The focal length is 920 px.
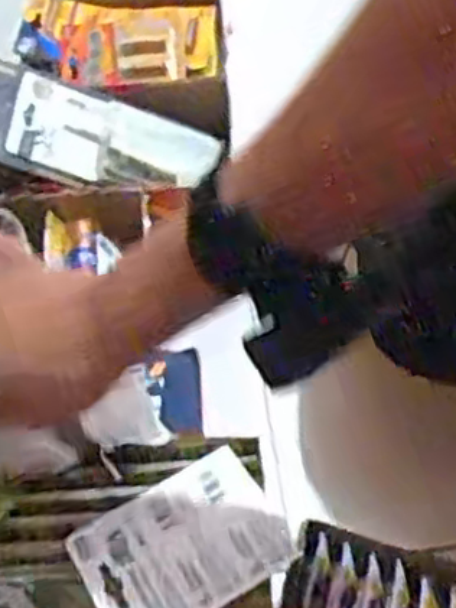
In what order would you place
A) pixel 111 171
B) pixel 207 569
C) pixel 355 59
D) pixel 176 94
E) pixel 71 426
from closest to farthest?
pixel 355 59, pixel 207 569, pixel 71 426, pixel 111 171, pixel 176 94

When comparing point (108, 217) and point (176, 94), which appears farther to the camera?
point (176, 94)

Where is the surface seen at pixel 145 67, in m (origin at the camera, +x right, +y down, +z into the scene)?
(-0.077, -0.220, 0.849)

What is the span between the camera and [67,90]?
78.2 cm

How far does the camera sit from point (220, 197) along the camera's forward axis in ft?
1.329

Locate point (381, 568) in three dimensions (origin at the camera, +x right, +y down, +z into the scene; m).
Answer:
(0.095, 0.162, 0.580)

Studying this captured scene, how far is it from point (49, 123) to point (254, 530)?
38.2 centimetres

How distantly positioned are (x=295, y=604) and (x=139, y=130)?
41.3cm

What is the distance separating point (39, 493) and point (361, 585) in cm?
21.0

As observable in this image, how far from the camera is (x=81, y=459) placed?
0.608 metres

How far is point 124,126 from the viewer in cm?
78.6

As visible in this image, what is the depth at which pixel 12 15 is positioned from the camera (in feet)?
3.822

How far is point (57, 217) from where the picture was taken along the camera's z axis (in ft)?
2.460

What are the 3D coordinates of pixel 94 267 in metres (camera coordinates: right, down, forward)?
(-0.106, -0.029, 0.736)

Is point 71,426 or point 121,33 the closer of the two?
point 71,426

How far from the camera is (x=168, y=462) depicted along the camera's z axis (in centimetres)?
61.2

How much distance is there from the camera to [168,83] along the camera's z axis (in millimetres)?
847

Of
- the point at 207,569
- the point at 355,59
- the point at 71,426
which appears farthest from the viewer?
the point at 71,426

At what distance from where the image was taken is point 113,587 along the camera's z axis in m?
0.550

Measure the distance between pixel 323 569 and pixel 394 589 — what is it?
1.74 inches

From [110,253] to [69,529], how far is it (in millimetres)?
237

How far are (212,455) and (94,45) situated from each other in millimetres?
450

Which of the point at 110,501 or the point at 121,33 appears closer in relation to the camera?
the point at 110,501
